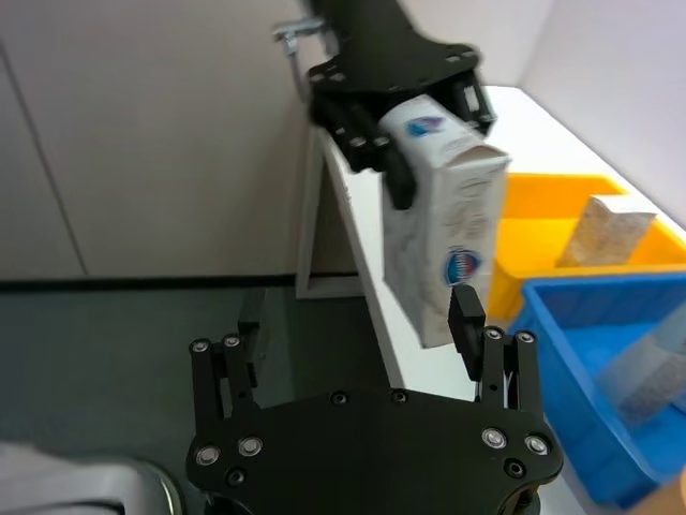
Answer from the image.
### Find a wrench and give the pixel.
Not in the image.

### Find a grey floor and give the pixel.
(x=129, y=321)

